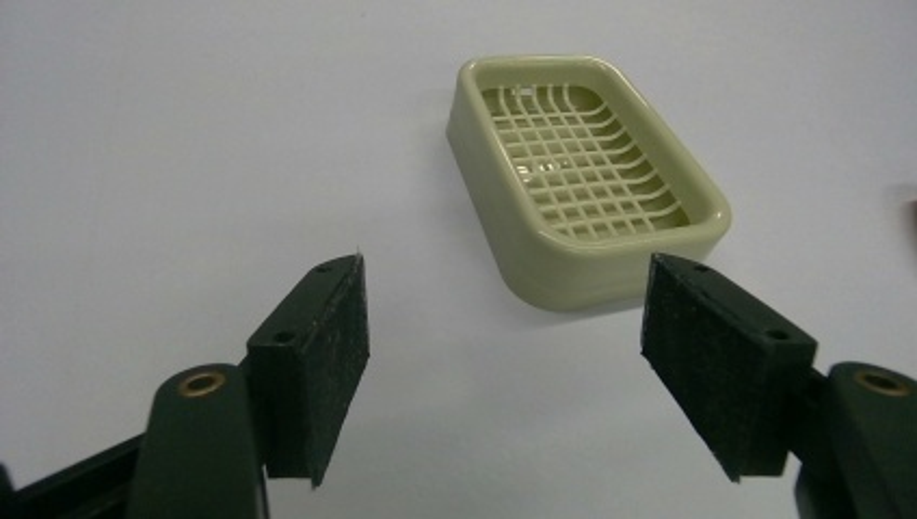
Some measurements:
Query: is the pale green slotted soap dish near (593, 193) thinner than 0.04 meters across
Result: No
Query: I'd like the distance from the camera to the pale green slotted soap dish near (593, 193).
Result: 19.8 centimeters
